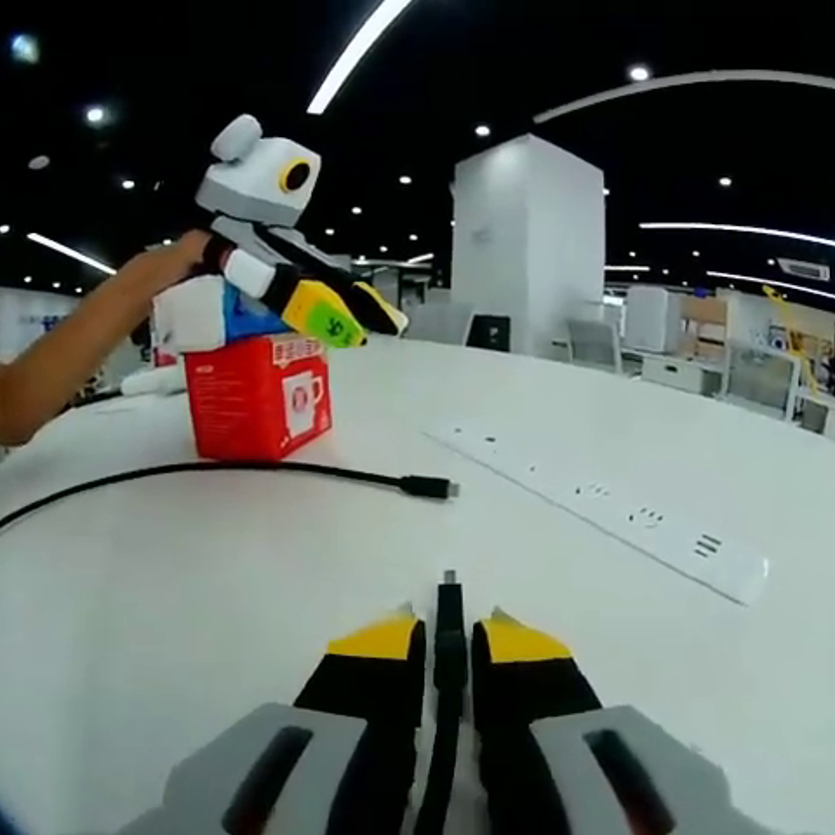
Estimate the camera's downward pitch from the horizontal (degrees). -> 16
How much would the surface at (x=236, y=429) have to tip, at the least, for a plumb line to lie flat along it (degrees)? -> 1
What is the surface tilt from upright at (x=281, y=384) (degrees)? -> 1
